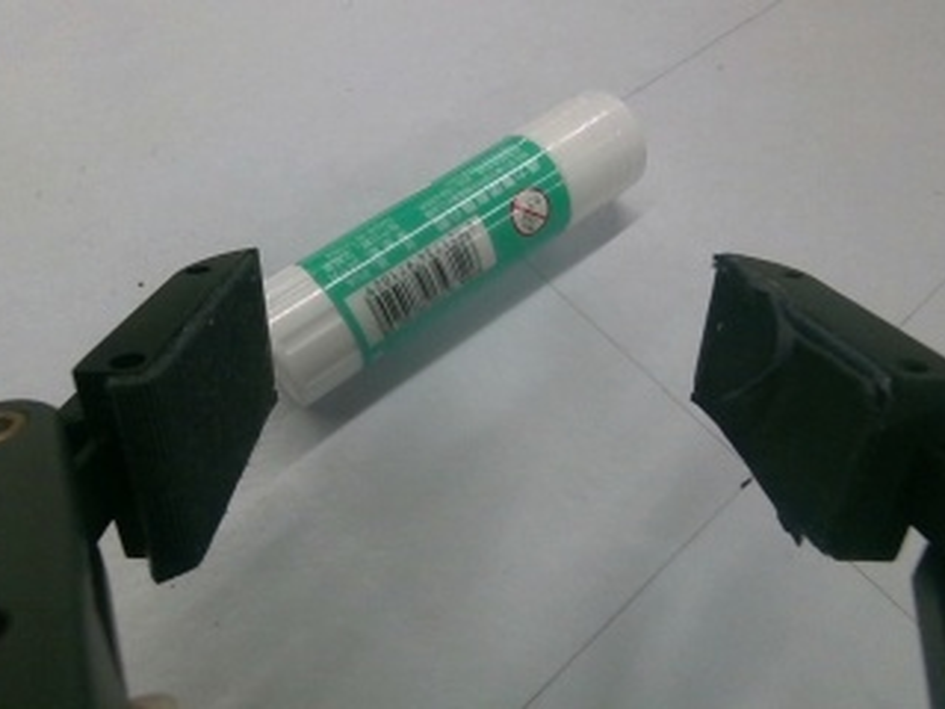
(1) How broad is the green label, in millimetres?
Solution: 22 millimetres.
